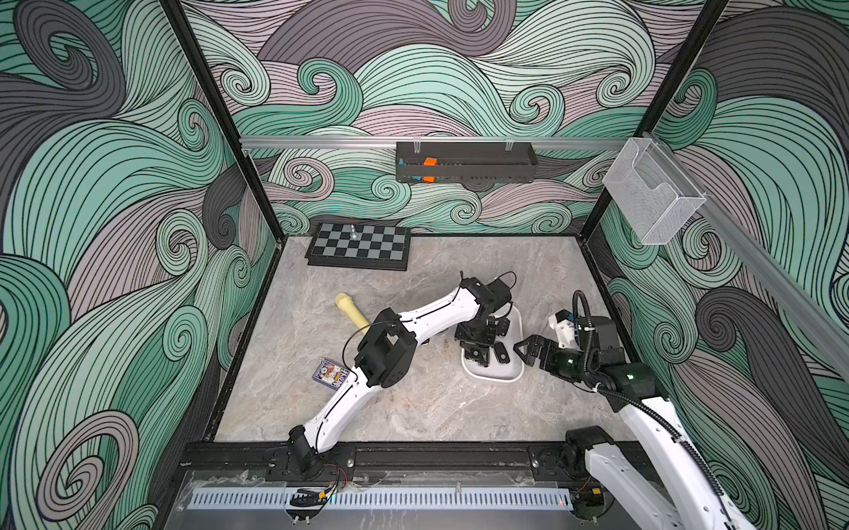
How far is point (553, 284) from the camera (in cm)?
109.3
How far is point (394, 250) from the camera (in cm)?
113.9
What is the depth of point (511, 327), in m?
0.976
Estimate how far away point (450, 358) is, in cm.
91.9
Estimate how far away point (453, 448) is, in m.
0.785
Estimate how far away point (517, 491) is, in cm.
71.7
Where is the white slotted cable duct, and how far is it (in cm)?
(563, 497), 71.2 cm
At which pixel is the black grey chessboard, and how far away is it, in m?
(334, 244), 1.155 m
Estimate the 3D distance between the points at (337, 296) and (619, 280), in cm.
93.3
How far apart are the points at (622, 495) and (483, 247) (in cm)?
80.3
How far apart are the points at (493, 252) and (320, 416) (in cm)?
79.9
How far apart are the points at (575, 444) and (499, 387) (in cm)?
23.3
